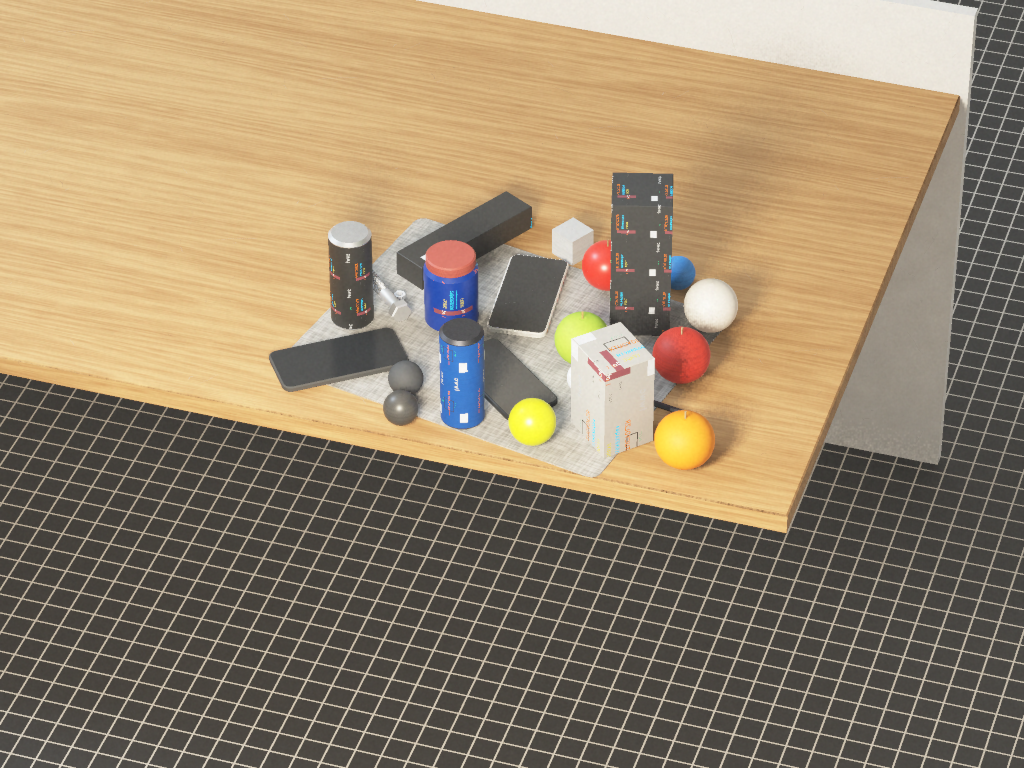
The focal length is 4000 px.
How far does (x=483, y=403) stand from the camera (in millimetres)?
4772

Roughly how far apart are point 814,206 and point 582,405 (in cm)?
55.6

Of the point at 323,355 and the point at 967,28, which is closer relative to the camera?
the point at 323,355

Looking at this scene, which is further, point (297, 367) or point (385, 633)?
point (385, 633)

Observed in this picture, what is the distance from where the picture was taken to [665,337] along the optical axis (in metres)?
4.820

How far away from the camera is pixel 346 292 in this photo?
4890 mm

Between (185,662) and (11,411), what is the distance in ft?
2.006

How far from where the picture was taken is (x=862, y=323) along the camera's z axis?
4942 mm

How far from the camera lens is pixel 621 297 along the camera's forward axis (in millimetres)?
4885

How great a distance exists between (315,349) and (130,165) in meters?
0.477

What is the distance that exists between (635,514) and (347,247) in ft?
3.097

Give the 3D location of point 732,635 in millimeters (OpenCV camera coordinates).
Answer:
(300, 342, 5442)

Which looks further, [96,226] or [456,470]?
[456,470]

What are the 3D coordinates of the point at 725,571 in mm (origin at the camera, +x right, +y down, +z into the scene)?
(296, 260, 5545)

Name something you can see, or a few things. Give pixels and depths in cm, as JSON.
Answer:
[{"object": "ball", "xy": [710, 305], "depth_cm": 488.0}, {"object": "bolt", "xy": [391, 300], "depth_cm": 494.6}]

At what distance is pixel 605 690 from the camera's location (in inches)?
210.90

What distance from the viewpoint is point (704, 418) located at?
15.437 ft

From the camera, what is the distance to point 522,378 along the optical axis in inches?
190.64
